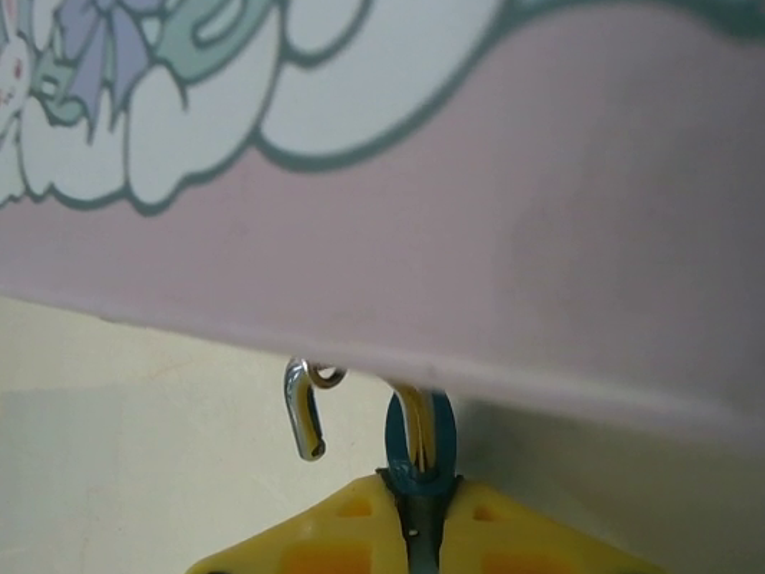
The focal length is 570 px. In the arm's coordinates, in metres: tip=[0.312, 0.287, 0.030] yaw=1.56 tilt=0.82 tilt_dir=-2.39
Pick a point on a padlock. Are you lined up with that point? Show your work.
Padlock: at (419, 441)
Spot straight below the gripper: (482, 493)
Offset right in the picture ≈ 0.004 m
Offset up in the picture ≈ 0.013 m
Picture right, in the arm's axes = (cos(yaw), sin(yaw)) = (cos(1.56), sin(1.56)) = (0.011, 1.000)
Picture up, in the arm's axes = (-sin(yaw), cos(yaw)) = (-1.000, 0.011)
Move = offset right × picture right + offset up × picture up = 0.004 × (0.011, 1.000) + 0.013 × (-1.000, 0.011) = (-0.013, 0.004) m
Target = tip + move = (0.312, 0.287) + (-0.013, 0.004) = (0.299, 0.291) m
Distance to move = √((-0.013)² + 0.004²) = 0.014 m
Lined up (within 0.02 m)? 0.014 < 0.02, so yes
